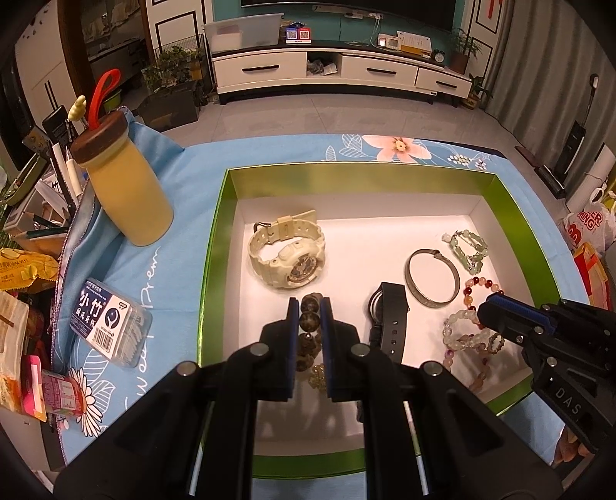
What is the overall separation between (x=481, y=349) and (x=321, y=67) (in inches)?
68.27

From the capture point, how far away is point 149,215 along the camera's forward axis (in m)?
0.202

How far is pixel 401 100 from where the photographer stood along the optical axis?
1.510 metres

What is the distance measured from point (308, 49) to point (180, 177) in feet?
4.659

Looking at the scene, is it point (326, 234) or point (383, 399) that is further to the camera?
point (326, 234)

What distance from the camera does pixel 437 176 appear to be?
193 mm

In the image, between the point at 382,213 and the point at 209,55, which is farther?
the point at 209,55

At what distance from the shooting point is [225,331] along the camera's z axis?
14.2 centimetres

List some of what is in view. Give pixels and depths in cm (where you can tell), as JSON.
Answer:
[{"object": "blue floral cloth", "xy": [185, 181], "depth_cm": 27.3}, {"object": "metal bangle", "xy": [433, 279]}, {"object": "pale pink bead bracelet", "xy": [462, 331]}, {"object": "brown lid", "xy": [101, 139]}, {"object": "cream watch", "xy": [287, 254], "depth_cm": 16.7}, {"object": "green jade bracelet", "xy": [468, 246]}]

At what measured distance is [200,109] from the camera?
53.38 inches

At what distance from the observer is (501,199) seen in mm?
186

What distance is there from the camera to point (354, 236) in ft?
0.742

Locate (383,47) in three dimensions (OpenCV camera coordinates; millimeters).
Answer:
(559, -1452, 1233)

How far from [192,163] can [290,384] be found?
12.33 inches

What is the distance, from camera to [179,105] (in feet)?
3.712

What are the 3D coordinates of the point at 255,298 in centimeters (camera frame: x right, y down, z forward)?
(-4.4, 4.5, 19.0)

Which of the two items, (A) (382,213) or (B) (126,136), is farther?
(A) (382,213)

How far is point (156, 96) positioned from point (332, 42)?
4.130ft
